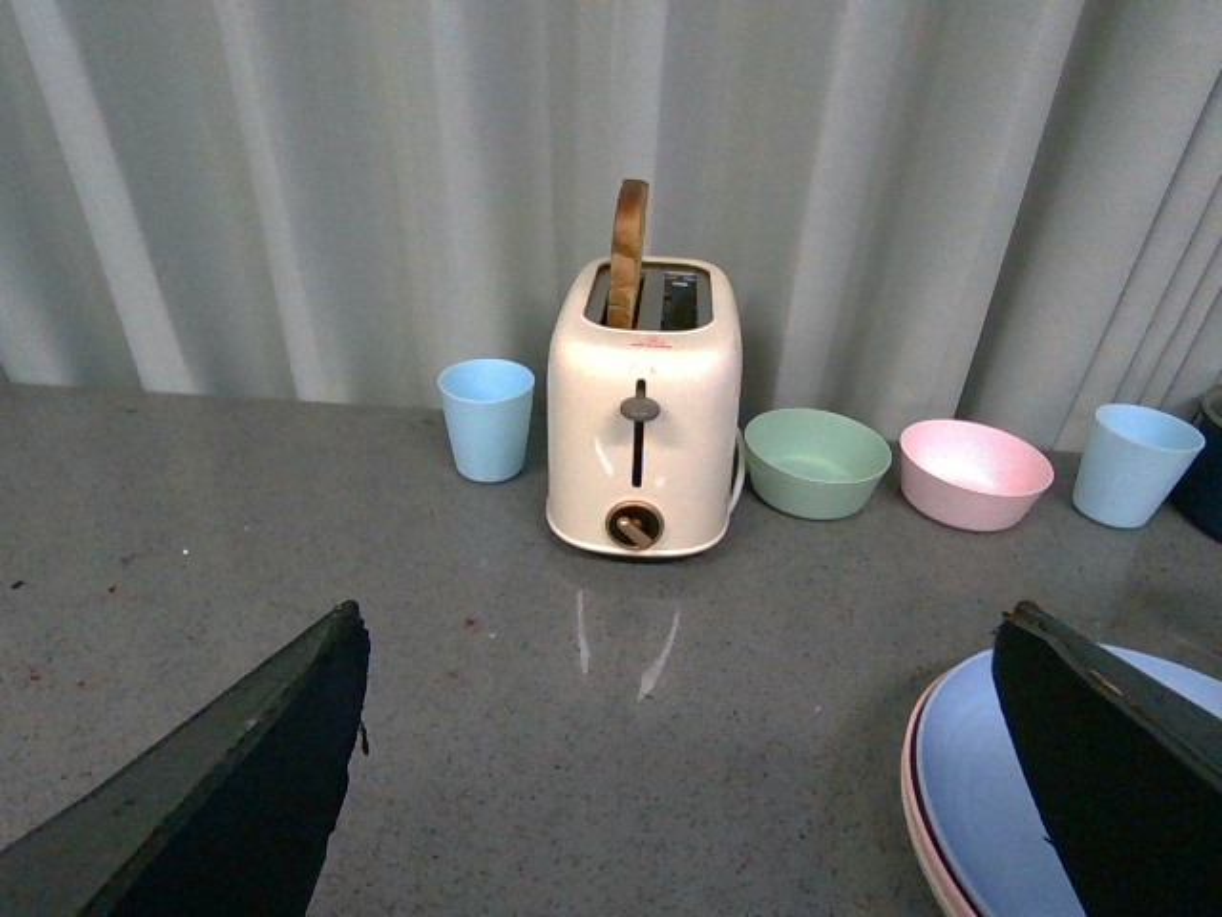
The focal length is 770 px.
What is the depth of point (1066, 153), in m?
0.602
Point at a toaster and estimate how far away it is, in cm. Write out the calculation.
Pixel: (646, 467)
Edges: (548, 407), (737, 407)
Apparent size = 737 - 548 = 189 px
Physical size ≈ 12.5 cm
Depth = focal length * physical size / apparent size = 770 * 12.5 / 189 = 50.9 cm
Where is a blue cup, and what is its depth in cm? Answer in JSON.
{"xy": [489, 415], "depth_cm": 61.1}
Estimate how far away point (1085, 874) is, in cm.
8.5
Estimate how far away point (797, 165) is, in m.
0.617
